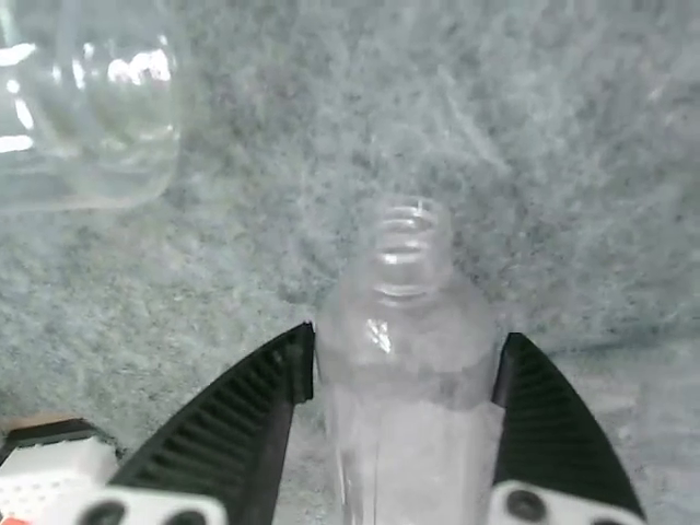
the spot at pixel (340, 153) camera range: 11.7 centimeters
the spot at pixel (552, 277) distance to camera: 12.8 centimeters
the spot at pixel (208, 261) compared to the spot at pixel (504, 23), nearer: the spot at pixel (504, 23)
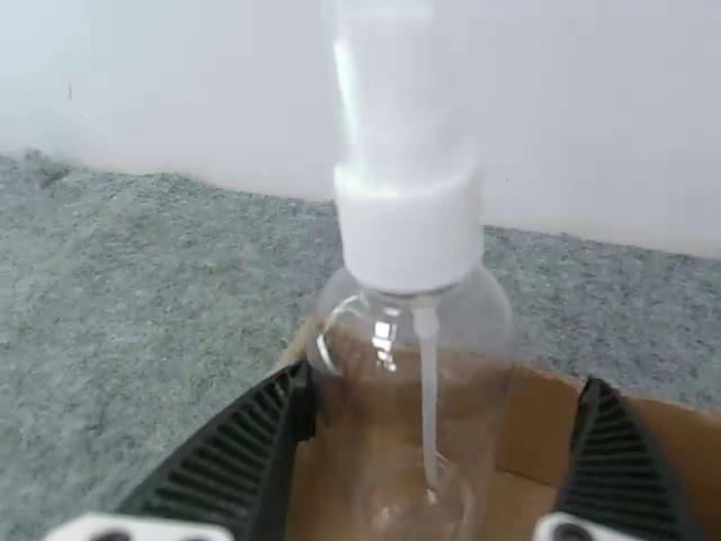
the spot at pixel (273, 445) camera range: 9.6 centimeters
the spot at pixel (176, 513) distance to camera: 7.7 centimeters
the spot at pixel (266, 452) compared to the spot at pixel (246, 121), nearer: the spot at pixel (266, 452)
